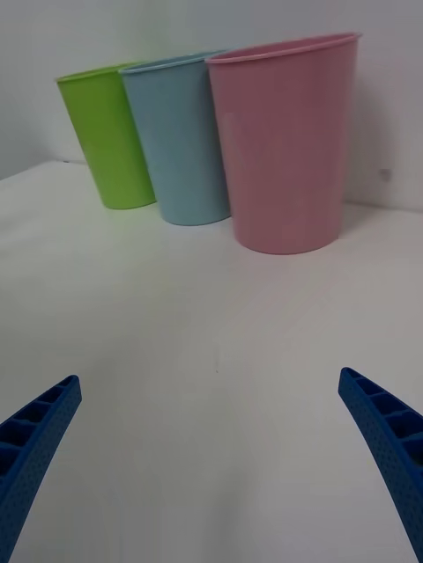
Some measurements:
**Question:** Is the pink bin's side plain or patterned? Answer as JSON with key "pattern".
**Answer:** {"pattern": "plain"}

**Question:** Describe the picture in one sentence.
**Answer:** Three bins, green, light blue and pink, stand in a row on a white surface against a white wall, with two blue gripper fingers in the foreground.

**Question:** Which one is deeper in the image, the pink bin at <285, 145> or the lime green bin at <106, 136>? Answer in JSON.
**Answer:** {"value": "lime green bin"}

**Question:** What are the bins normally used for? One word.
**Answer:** Trash

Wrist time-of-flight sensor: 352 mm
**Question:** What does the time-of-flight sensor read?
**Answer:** The time-of-flight sensor reads 352 mm.

